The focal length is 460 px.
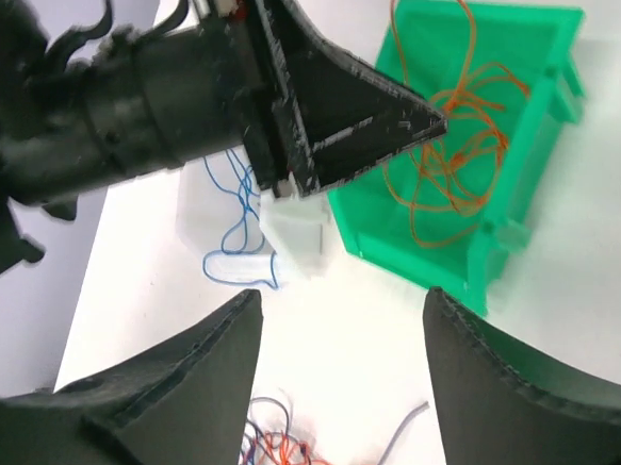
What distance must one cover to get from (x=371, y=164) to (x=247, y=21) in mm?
87

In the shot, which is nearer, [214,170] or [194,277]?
[214,170]

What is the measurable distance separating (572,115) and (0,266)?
0.318m

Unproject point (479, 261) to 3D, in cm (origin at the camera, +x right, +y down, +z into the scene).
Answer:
(9.6, 1.6, 25.4)

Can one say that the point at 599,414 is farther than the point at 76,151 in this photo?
No

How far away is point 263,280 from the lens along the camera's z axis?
18.12 inches

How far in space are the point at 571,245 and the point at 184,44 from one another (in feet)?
0.836

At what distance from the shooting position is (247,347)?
12.7 cm

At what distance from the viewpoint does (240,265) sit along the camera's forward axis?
0.422 m

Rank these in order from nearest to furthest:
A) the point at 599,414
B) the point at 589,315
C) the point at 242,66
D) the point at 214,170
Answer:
the point at 599,414 → the point at 242,66 → the point at 589,315 → the point at 214,170

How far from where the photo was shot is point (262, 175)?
0.205 meters

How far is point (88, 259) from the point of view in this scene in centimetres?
73.3

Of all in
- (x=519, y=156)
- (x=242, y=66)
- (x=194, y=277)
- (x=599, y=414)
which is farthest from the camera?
(x=194, y=277)

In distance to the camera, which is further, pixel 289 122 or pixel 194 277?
pixel 194 277

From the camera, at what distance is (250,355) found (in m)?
0.132

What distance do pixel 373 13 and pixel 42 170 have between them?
32.5cm

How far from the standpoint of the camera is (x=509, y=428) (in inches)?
2.75

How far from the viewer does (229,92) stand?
0.608 feet

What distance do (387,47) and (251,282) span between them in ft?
0.868

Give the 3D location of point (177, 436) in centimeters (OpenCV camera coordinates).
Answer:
(-2.2, 3.4, 7.7)

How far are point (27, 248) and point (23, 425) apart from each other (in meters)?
0.185

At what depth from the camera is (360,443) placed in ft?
1.208

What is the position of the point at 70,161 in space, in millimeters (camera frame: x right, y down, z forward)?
(-96, -29, 193)
